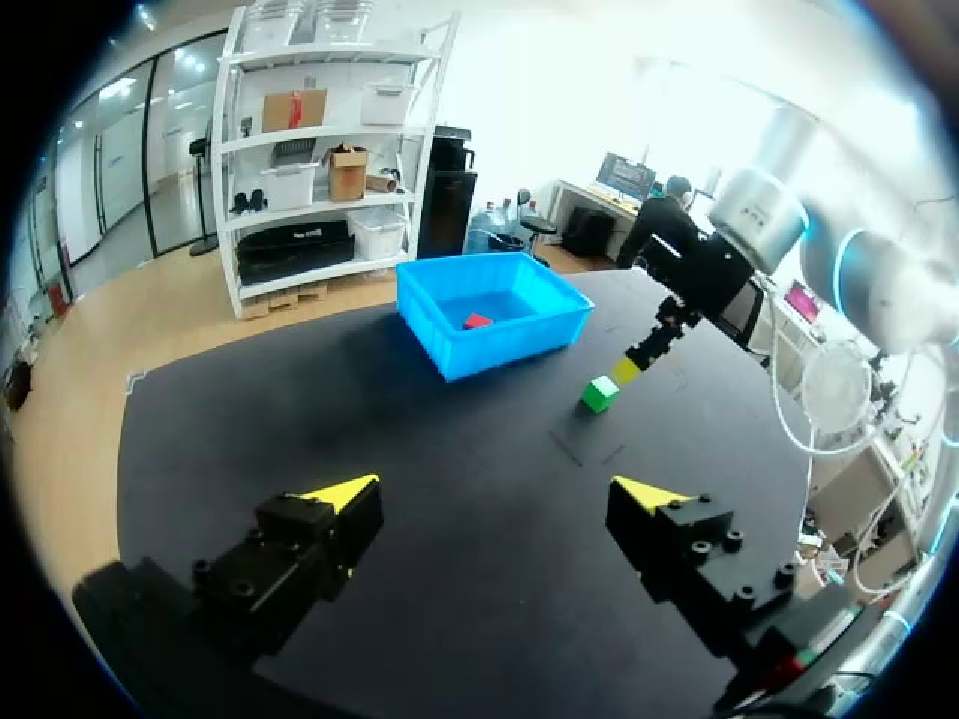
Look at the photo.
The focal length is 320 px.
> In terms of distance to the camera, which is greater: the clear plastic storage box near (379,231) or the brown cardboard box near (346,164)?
the clear plastic storage box
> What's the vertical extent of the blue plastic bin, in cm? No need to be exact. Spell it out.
seven centimetres
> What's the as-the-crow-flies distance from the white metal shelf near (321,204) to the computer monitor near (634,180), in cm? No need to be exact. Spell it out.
two hundred forty-three centimetres
